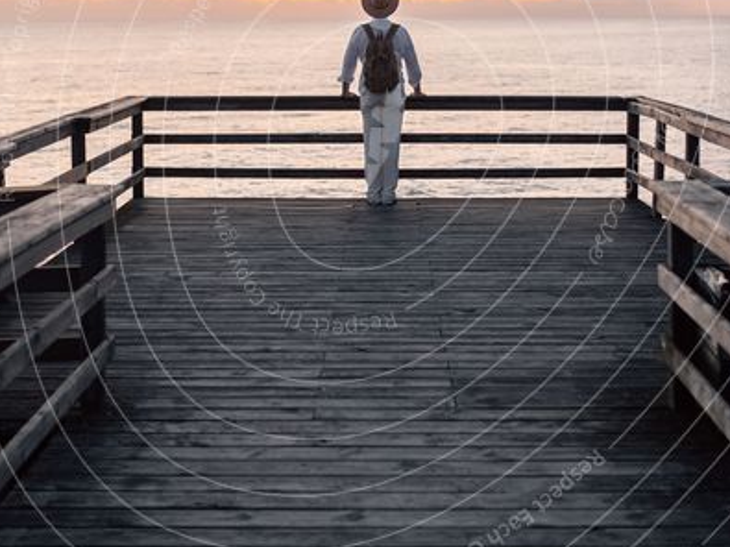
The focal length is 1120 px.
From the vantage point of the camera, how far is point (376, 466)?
4877mm

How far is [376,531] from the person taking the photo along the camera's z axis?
13.9 feet

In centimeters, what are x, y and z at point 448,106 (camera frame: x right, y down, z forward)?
(91, -183, 1214)

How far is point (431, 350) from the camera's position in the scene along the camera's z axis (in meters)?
6.64

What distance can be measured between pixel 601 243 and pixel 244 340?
158 inches

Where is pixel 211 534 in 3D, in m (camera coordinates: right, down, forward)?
(-0.56, 0.96, 4.22)

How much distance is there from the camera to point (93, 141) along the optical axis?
60.6 meters

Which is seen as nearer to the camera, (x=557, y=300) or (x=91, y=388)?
(x=91, y=388)

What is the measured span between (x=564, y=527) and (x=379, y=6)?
759 cm

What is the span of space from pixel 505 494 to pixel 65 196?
2279 mm

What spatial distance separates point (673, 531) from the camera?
4.24 meters

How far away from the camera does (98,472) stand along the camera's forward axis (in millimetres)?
4832

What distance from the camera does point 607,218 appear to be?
426 inches

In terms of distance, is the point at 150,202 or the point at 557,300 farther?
the point at 150,202

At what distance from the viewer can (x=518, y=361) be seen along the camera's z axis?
6.41 m

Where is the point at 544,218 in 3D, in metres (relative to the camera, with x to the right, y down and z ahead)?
(1.76, -0.54, 10.93)

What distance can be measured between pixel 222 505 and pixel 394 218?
684 centimetres

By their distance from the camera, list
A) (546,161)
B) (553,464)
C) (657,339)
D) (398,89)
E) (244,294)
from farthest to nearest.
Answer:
(546,161)
(398,89)
(244,294)
(657,339)
(553,464)

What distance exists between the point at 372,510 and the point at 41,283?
282 centimetres

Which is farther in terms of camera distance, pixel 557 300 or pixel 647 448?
pixel 557 300

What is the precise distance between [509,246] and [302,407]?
4348 mm

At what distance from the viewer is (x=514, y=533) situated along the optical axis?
4.22 meters

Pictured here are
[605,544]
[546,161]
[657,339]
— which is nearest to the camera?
[605,544]
